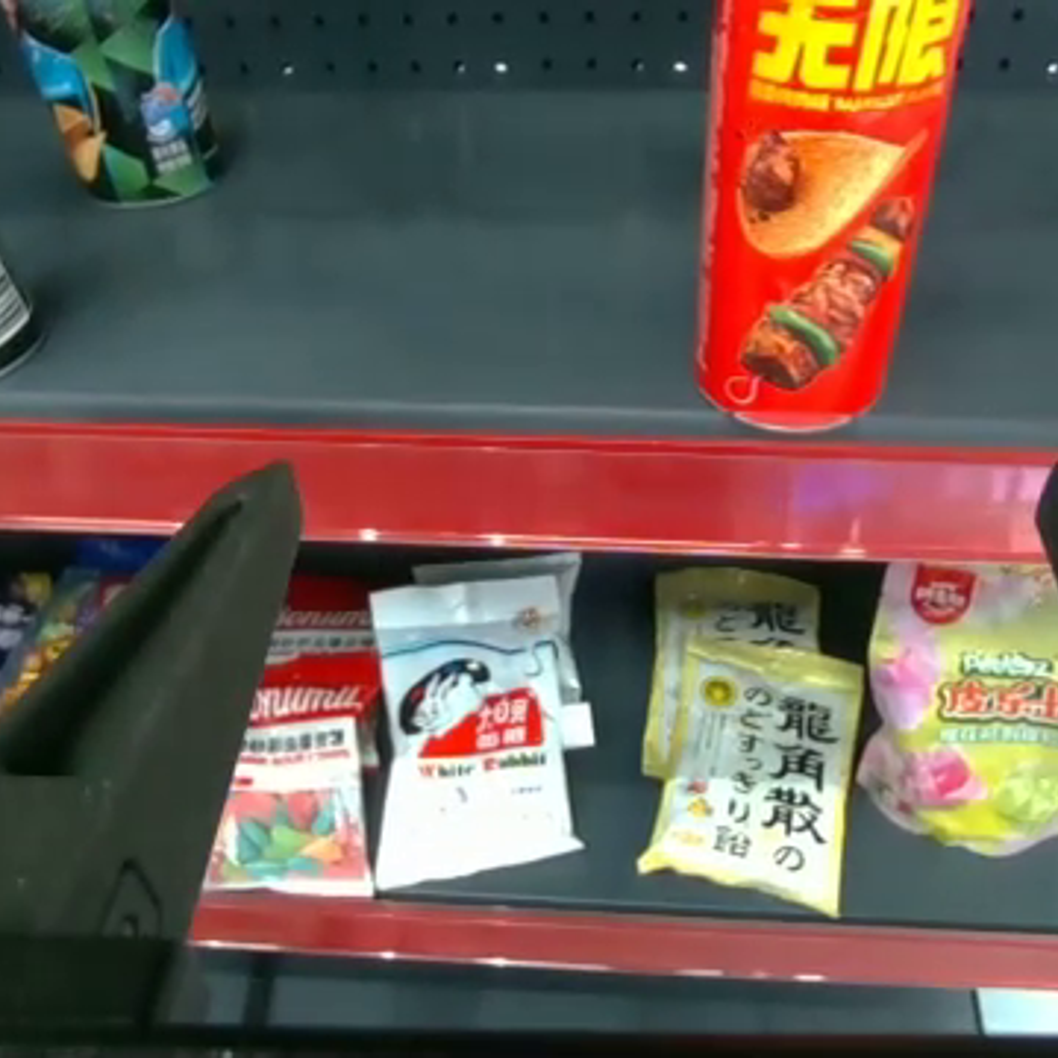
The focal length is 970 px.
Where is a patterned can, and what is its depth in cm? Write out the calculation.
Location: (107, 48)
Edges: (54, 115), (196, 57)
Size in the image = sqrt((196 - 54)^2 + (115 - 57)^2) = 153 px
Real size ≈ 6.7 cm
Depth = focal length * real size / size in the image = 970 * 6.7 / 153 = 42.5 cm
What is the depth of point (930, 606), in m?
0.577
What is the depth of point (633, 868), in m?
0.642
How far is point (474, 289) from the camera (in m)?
0.392
